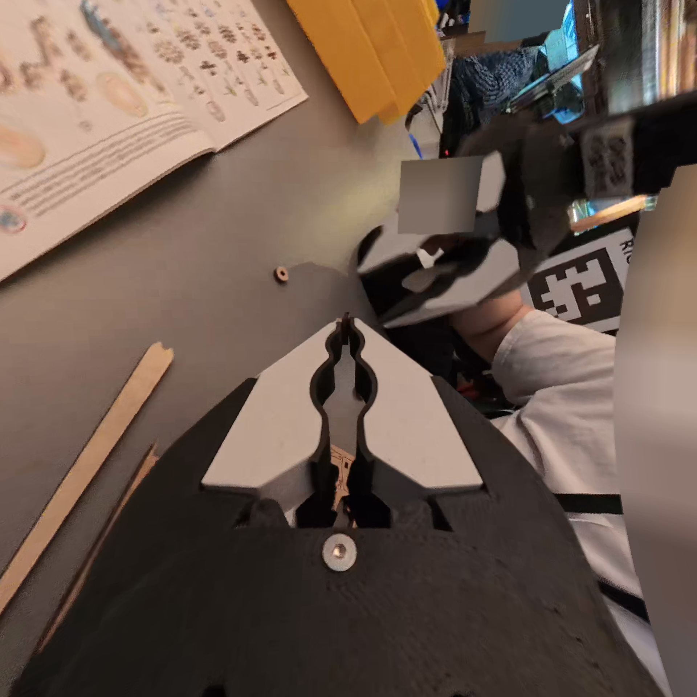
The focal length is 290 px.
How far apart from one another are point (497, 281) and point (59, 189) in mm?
205

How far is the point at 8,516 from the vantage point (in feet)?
0.246

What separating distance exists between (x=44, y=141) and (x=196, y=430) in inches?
4.03

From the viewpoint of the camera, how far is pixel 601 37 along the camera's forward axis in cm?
421.2

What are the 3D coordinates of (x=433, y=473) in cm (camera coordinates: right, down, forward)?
(1.9, 2.9, 6.7)

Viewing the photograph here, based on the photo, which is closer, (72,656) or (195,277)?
(72,656)

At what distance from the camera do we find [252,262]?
162 mm

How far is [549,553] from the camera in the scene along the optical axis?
0.053 meters

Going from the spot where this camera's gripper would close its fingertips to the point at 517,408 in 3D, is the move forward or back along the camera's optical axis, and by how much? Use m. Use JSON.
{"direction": "forward", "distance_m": 0.262}

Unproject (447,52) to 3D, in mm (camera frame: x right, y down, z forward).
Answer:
(326, -978, 966)

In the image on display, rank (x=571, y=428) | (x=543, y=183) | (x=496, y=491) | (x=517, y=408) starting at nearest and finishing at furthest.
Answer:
(x=496, y=491) → (x=543, y=183) → (x=571, y=428) → (x=517, y=408)

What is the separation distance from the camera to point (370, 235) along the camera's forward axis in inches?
11.27

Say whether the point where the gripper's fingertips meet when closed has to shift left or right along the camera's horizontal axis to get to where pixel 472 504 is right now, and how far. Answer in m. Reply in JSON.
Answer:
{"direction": "right", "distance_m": 0.026}

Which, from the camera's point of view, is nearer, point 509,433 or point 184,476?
point 184,476

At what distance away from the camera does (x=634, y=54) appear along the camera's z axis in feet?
13.587

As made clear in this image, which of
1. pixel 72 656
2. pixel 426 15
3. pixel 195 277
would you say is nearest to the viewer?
pixel 72 656

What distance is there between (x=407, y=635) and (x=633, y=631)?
0.970 ft

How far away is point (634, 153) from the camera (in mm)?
153

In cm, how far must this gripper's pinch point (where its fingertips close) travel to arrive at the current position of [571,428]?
30.2

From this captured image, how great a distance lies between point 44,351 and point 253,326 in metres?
0.078

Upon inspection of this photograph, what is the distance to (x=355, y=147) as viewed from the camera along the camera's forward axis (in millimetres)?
319

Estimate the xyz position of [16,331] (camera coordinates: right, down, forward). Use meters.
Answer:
(-0.095, -0.005, 0.084)

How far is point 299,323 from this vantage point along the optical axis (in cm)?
18.0

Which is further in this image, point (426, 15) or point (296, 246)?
point (426, 15)

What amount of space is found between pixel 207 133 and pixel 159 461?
0.166m

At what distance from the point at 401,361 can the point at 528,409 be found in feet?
1.051

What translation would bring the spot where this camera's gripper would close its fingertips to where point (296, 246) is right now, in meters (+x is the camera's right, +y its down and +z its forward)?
(-0.034, -0.054, 0.044)
